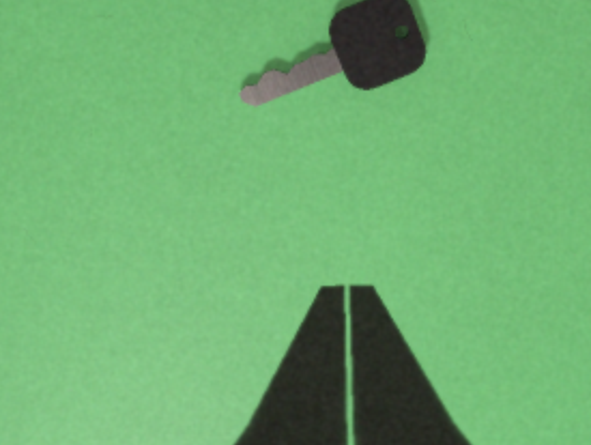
**Question:** In this picture, how far from the camera is the key near (x=353, y=50)? A rough figure will do.
**Answer:** It's roughly 21 cm from the lens.

**Question:** What's the distance from my viewpoint to the spot at (x=549, y=269)? A rough figure will do.
**Answer:** Roughly 24 cm.

**Question:** How far do you reckon the key near (x=353, y=50) is from the spot at (x=501, y=123)? A rough figure will do.
**Answer:** Just about 5 cm.

**Question:** Figure out whether the spot at (x=394, y=26) or the spot at (x=497, y=342) is nearer the camera.
**Answer:** Looks like the spot at (x=394, y=26).

**Question:** Looking at this photo, what's the depth of the spot at (x=80, y=271)? A rough figure will do.
**Answer:** 25 cm from the camera.

